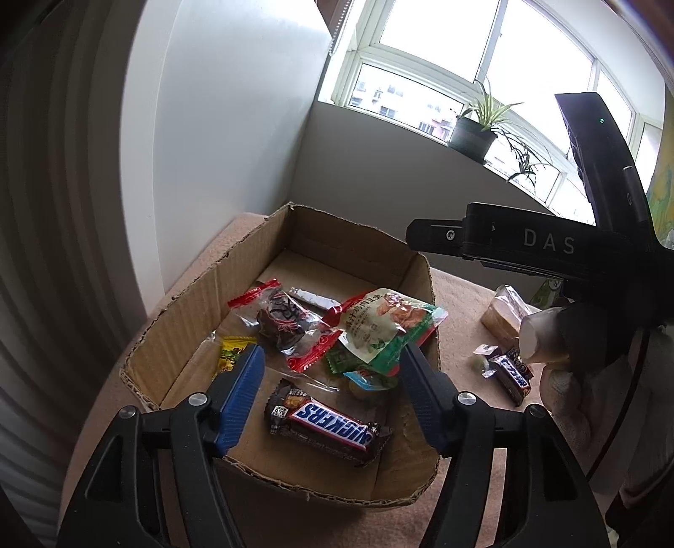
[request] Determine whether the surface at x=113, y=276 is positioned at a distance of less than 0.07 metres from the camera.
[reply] no
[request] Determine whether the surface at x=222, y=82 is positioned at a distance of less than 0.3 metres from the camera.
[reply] yes
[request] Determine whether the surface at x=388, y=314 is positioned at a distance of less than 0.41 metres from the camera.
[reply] yes
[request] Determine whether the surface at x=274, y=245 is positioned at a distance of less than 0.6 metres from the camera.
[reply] yes
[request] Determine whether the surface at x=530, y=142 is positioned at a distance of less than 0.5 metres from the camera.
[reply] no
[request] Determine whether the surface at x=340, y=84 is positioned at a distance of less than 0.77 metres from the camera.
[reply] no
